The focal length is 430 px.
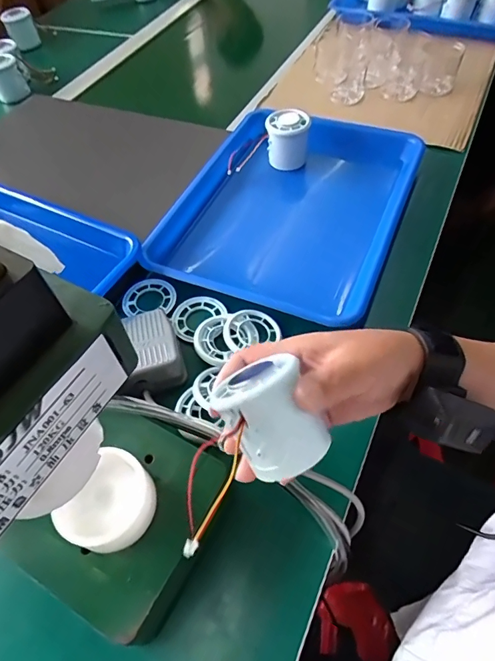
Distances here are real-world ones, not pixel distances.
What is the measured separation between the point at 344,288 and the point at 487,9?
2.025ft

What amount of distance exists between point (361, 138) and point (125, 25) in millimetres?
763

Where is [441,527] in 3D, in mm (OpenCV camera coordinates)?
(238, 241, 523)

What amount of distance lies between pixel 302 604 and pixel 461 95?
0.75m

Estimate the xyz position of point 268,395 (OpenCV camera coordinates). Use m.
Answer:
(0.011, 0.035, 0.228)

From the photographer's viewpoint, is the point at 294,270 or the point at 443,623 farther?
the point at 294,270

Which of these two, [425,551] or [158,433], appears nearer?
[158,433]

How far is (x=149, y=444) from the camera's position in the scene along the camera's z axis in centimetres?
32.4

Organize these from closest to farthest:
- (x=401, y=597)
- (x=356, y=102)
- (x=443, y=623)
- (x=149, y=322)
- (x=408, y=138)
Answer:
(x=443, y=623)
(x=149, y=322)
(x=401, y=597)
(x=408, y=138)
(x=356, y=102)

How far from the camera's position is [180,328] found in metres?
0.44

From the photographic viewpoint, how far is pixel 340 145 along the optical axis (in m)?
0.61

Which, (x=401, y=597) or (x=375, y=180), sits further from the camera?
(x=375, y=180)

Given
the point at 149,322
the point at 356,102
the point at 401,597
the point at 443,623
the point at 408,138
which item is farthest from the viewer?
the point at 356,102

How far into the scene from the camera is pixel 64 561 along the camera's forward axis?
0.910 ft

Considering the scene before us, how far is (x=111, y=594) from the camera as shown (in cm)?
26.5

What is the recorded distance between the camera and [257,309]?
17.06 inches

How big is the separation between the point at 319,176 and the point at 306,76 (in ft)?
0.85

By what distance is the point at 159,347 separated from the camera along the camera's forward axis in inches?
15.27

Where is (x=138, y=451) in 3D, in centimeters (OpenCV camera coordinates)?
(-8.2, 9.1, 32.2)

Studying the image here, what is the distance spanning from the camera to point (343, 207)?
61.7 cm

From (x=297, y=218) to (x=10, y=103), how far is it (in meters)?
0.56

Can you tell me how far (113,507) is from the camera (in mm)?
279

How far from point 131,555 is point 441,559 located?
0.41 metres
